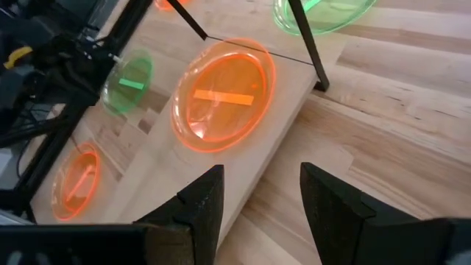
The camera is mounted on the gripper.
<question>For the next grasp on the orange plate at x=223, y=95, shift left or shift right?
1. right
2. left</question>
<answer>2</answer>
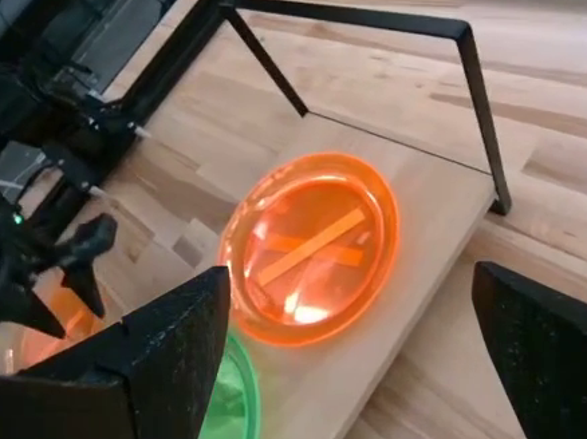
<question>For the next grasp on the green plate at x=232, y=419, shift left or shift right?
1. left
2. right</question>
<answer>1</answer>
